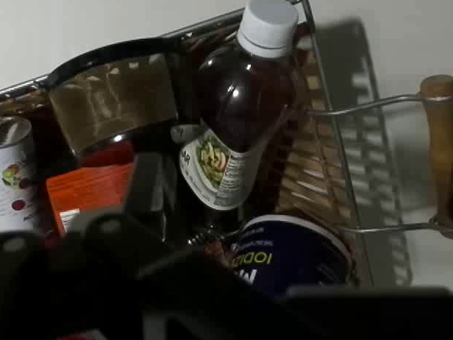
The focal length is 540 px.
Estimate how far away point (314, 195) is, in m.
0.40
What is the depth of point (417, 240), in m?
0.52
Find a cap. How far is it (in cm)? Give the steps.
Location: (270, 14)
Endpoints: (242, 20), (294, 33)
Apparent span = sqrt((294 - 242)^2 + (33 - 20)^2) = 54 px
True span: about 2.9 cm
Depth = focal length * true span / apparent span = 540 * 2.9 / 54 = 29.0 cm
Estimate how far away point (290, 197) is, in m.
0.41
